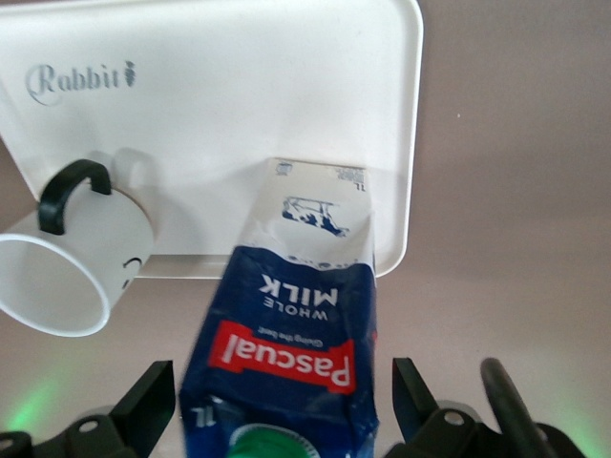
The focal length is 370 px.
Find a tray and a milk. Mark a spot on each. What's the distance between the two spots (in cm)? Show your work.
Tray: pixel (240, 95), depth: about 25.6 cm
Milk: pixel (287, 334), depth: about 14.7 cm
Difference across the image: about 14.0 cm
Depth difference = 25.6 - 14.7 = 10.9 cm
Straight-line distance = sqrt(difference across the image^2 + depth difference^2) = sqrt(14.0^2 + 10.9^2) = 17.7 cm
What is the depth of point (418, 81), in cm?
23.6
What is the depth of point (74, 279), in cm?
29.6
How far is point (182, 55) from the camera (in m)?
0.245
